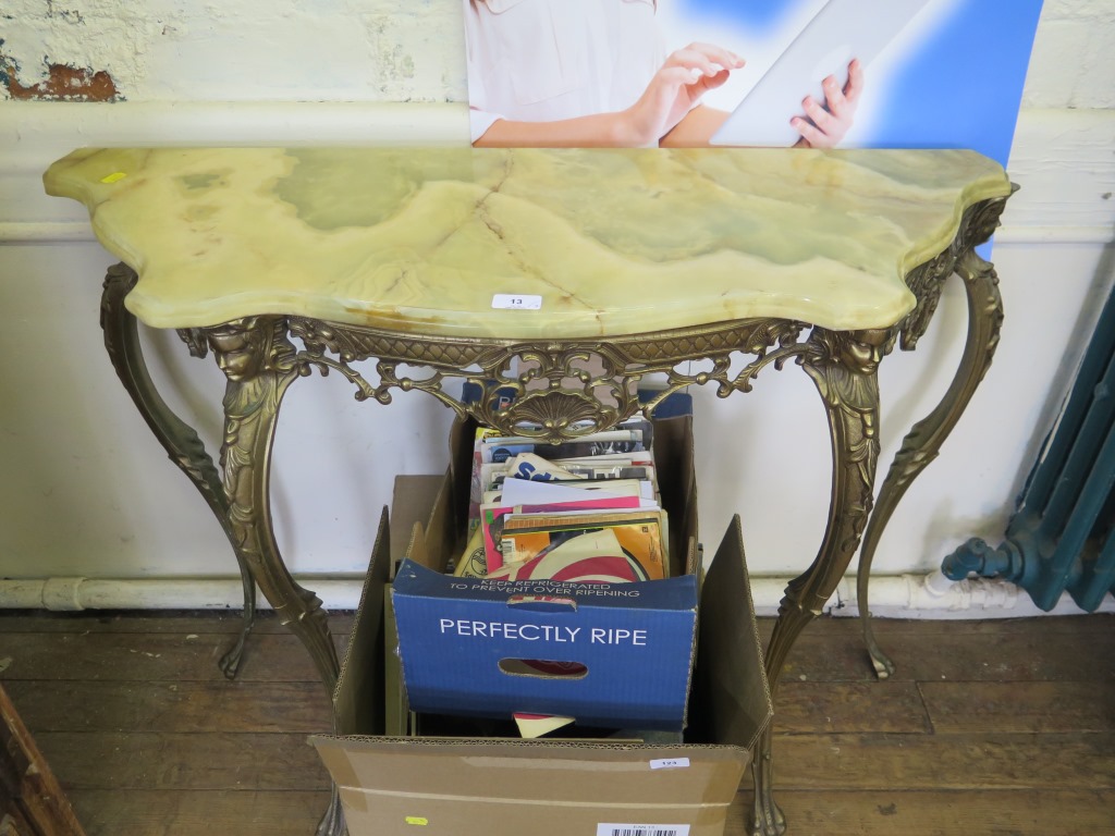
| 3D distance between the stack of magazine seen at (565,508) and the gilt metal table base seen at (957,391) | 1.5 feet. |
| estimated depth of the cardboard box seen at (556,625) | 3.8 feet. |
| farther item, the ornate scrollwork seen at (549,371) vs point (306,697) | Point (306,697). |
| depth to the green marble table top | 3.7 feet. |
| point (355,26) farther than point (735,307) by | 0.8 feet. |
